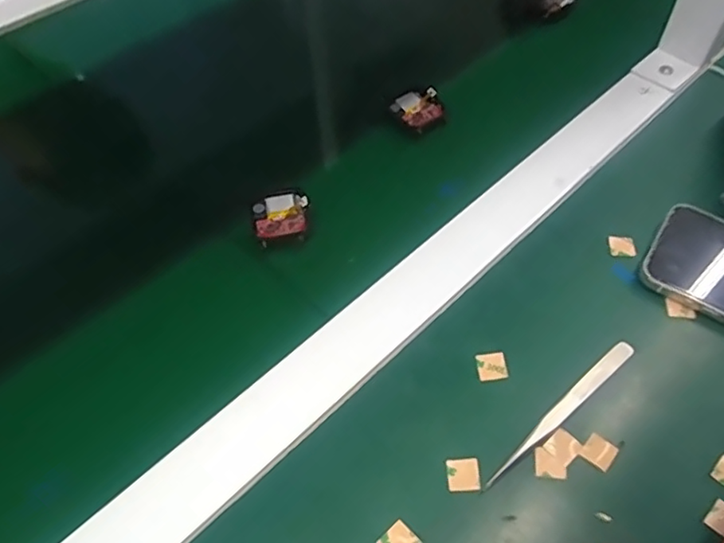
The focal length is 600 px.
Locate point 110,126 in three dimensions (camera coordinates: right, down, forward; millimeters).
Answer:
(-432, -247, 1087)

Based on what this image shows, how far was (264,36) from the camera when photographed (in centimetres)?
107.6

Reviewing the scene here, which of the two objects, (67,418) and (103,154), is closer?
(67,418)

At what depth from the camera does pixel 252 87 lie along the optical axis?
1.13 m

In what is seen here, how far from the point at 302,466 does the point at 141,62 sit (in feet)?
2.85

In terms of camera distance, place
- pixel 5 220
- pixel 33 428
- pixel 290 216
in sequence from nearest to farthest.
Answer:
pixel 290 216 < pixel 33 428 < pixel 5 220

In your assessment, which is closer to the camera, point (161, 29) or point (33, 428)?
point (33, 428)

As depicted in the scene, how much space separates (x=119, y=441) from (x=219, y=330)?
0.29 m

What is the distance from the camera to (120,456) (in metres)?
1.01

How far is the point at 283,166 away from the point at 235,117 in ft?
0.43

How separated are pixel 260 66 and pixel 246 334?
0.52 meters

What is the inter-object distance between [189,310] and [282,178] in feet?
1.05

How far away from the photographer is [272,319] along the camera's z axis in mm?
1283

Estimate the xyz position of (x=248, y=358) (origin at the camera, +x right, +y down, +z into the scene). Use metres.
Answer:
(-0.233, 0.181, 1.239)

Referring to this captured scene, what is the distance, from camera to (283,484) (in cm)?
40.6

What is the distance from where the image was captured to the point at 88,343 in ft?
3.40

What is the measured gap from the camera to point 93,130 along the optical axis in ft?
3.53

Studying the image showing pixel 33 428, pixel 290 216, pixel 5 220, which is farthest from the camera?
pixel 5 220

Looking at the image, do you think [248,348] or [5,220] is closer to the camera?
[5,220]

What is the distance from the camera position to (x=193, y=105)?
112.4cm

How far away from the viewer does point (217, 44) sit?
3.524 ft

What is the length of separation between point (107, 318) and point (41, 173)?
260 millimetres

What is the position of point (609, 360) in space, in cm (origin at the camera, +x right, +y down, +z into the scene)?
(13.6, 4.9, 32.0)
